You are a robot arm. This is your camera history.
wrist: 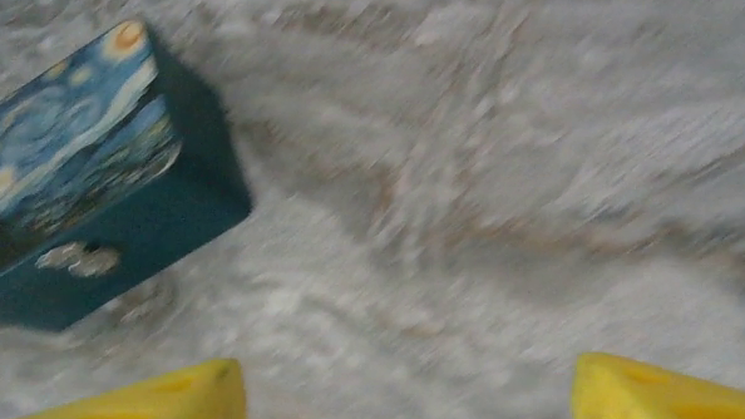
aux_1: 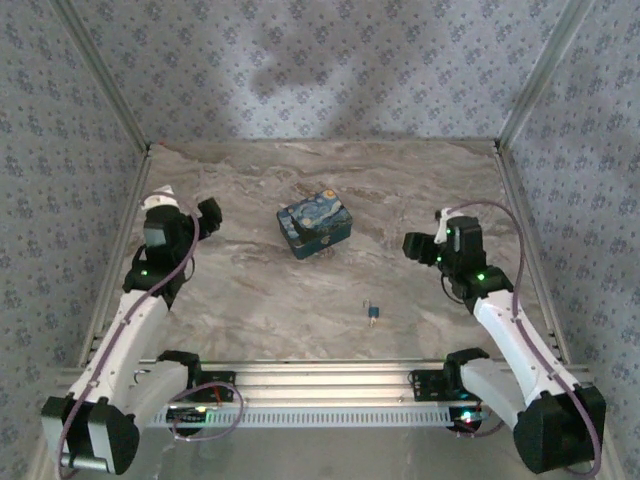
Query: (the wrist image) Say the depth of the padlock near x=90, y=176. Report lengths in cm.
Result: Close to 25.9 cm.
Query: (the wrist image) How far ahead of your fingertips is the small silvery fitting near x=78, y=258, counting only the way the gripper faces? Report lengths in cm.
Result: About 15.6 cm.
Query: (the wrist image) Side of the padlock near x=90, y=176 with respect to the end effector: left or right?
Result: The answer is left.
